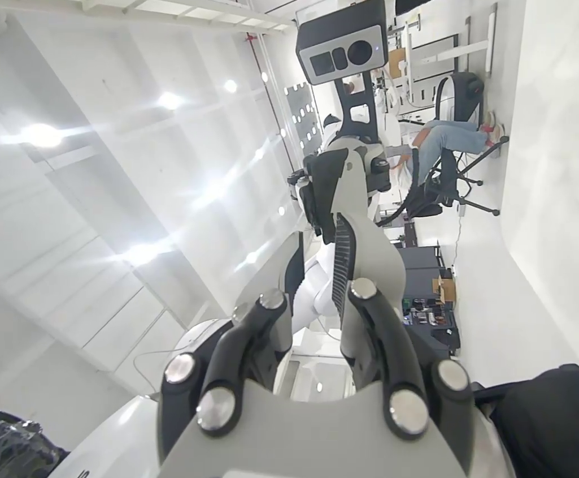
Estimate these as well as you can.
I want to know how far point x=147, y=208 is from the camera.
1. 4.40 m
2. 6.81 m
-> 1
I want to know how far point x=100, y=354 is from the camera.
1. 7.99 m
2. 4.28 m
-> 2
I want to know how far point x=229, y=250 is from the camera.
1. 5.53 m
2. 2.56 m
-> 1
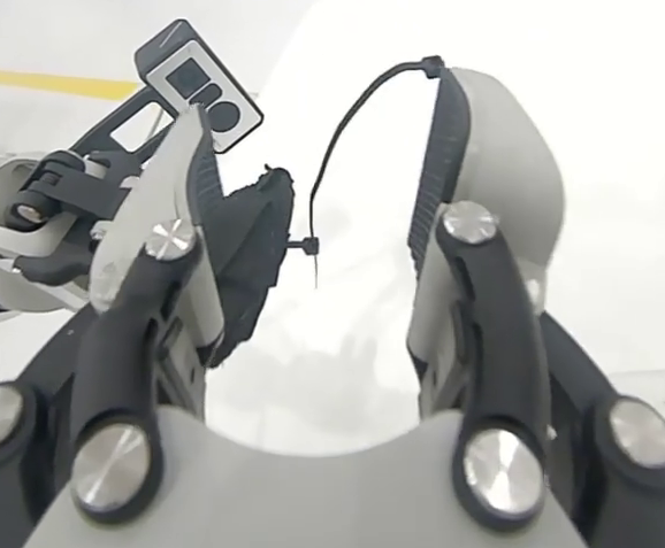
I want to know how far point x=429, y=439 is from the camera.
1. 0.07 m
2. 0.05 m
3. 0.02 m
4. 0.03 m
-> 1
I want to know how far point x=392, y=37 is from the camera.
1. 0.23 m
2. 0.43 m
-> 2
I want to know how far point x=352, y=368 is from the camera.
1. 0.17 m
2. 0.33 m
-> 2
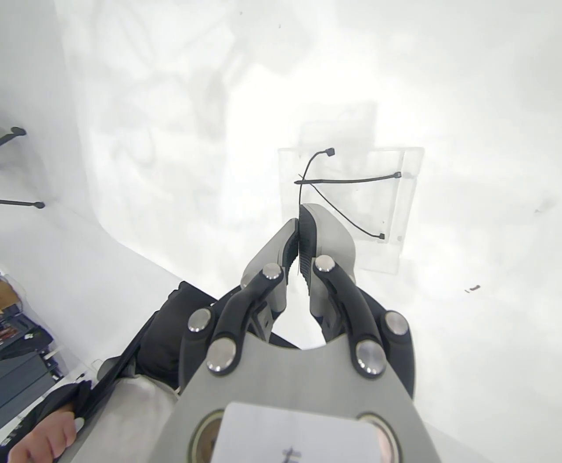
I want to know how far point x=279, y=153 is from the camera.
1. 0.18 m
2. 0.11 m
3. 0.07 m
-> 1
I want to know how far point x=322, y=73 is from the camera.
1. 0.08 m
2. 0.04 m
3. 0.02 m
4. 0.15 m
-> 4
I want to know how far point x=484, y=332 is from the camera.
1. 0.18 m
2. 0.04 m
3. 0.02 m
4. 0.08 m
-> 1
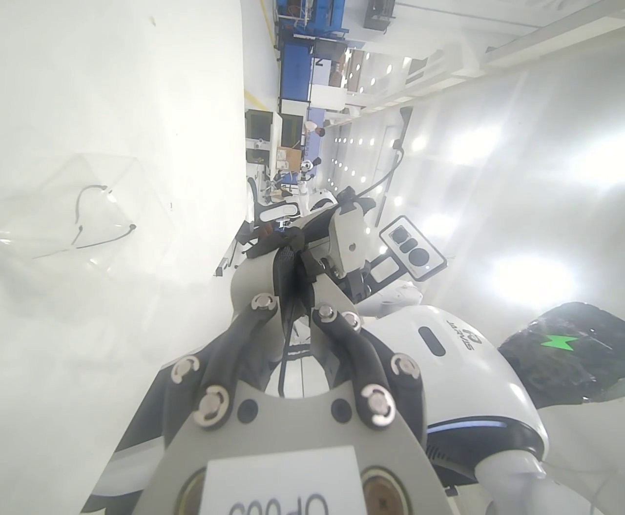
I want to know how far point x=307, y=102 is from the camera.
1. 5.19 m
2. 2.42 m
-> 1
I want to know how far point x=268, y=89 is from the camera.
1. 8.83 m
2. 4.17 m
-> 2
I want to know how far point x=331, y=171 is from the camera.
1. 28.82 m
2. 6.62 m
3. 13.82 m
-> 2
